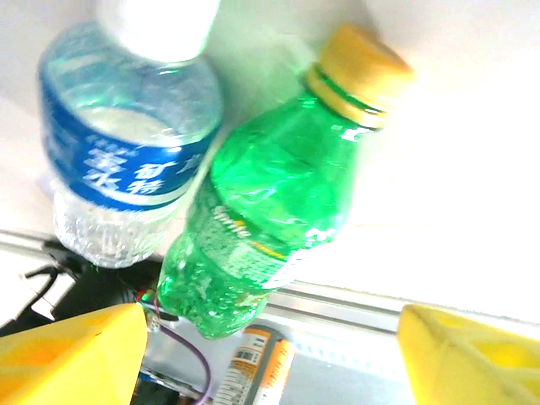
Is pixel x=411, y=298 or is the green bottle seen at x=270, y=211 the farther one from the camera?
pixel x=411, y=298
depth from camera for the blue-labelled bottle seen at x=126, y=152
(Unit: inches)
4.1
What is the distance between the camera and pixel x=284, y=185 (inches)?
4.5
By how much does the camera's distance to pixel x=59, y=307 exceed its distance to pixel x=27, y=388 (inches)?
9.6
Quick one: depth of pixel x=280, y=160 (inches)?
4.4
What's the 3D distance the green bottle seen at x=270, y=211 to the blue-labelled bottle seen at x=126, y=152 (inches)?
2.0
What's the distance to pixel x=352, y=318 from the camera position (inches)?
9.9
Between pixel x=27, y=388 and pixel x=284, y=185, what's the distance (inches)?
3.3
